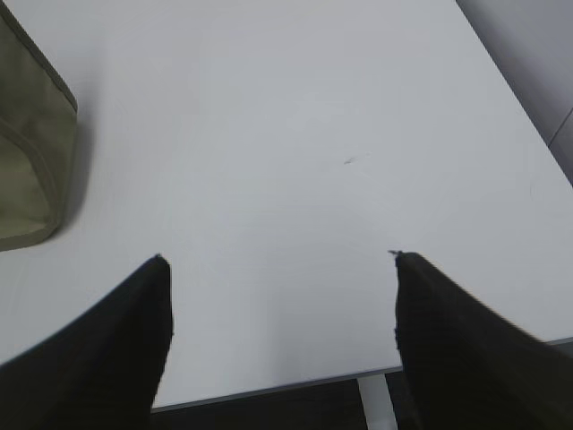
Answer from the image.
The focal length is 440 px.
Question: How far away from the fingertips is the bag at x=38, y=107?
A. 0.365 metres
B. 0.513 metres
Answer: A

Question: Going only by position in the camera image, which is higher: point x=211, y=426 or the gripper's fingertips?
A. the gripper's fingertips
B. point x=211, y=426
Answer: A

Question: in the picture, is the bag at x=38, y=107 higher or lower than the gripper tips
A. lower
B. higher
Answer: B

